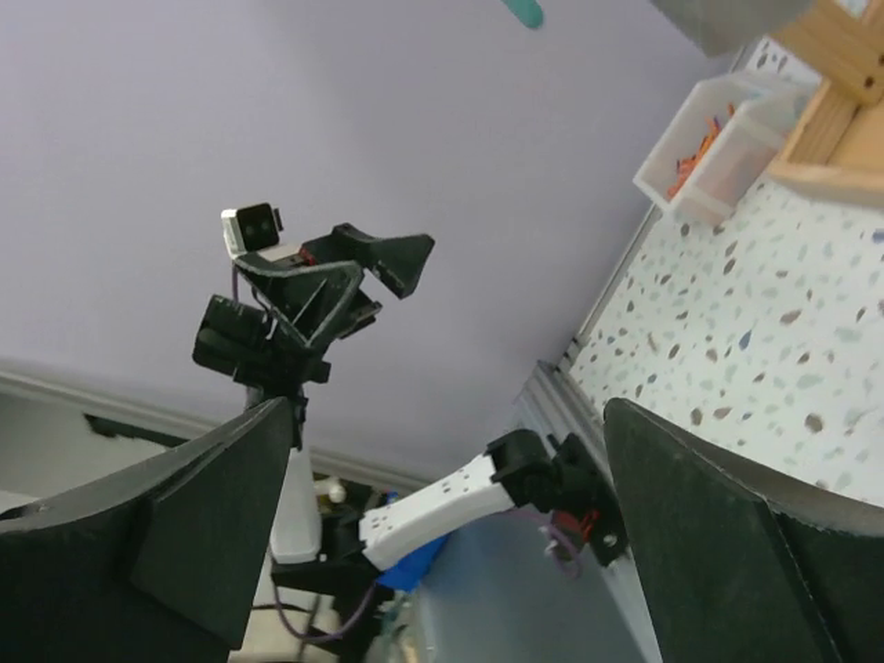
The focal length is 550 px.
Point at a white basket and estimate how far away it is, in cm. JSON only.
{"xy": [768, 102], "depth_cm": 58.8}
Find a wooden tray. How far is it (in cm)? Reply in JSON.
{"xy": [846, 145], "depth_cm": 53.8}
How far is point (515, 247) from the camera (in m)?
0.869
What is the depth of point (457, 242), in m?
0.852
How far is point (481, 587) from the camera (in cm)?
90.2
